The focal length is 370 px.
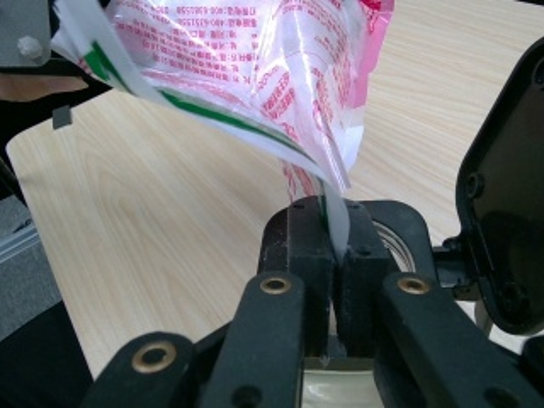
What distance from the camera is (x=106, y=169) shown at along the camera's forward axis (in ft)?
1.208

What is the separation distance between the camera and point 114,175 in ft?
1.178

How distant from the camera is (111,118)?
43.3cm

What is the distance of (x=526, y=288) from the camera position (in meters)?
0.107

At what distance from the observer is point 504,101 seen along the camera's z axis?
0.123m

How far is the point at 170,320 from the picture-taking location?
245 millimetres

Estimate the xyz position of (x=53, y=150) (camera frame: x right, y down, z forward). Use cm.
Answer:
(-23.4, -5.8, 40.9)

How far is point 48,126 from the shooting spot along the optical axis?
0.444 metres

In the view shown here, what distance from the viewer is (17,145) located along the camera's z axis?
42.9 cm

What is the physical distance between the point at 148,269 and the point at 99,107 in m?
0.269

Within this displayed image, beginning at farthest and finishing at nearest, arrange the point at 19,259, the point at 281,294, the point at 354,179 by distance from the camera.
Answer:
the point at 19,259 > the point at 354,179 > the point at 281,294

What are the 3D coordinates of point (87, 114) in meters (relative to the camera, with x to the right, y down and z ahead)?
(-0.218, -0.106, 0.449)

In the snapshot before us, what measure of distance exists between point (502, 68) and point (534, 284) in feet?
1.127

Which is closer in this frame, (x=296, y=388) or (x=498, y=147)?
(x=296, y=388)

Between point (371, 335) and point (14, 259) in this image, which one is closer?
point (371, 335)

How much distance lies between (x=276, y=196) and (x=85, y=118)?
0.279 m

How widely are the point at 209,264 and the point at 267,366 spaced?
0.727 feet
